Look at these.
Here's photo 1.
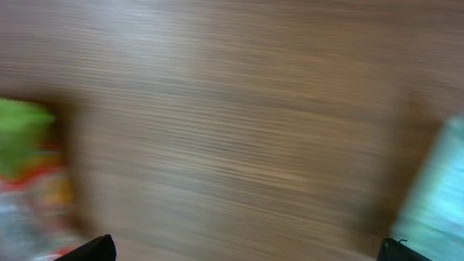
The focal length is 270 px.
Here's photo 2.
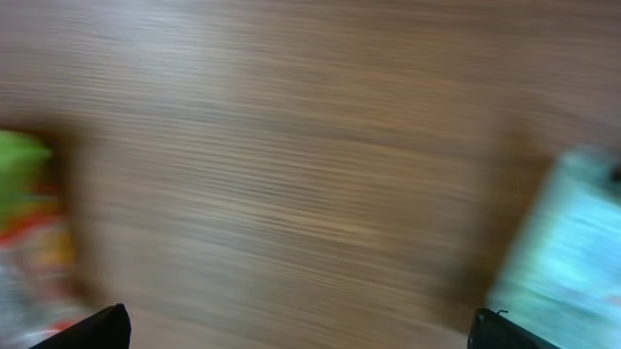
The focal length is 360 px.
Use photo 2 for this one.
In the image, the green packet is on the left.
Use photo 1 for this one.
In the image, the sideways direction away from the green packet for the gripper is right.
